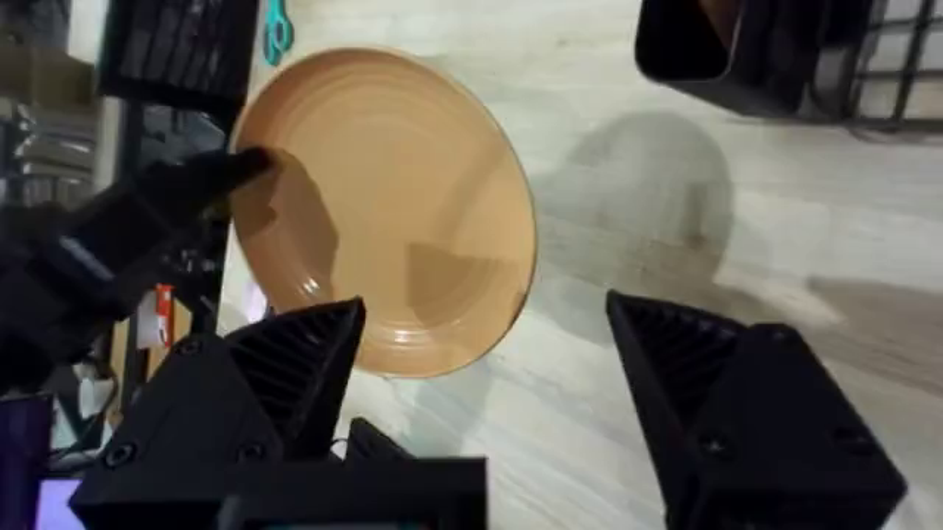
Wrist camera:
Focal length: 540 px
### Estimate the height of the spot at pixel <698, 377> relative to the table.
It's 10.5 inches up.

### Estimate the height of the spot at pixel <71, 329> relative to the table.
Its height is 13.0 inches.

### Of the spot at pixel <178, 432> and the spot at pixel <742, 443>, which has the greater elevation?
The spot at pixel <178, 432> is higher.

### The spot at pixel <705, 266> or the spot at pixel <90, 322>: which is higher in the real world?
The spot at pixel <90, 322> is higher.

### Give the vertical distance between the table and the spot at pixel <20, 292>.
Its height is 13.7 inches.

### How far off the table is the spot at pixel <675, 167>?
It's 0.0 inches up.

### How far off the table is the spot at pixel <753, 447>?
Its height is 11.1 inches.

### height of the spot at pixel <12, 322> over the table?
Its height is 13.8 inches.

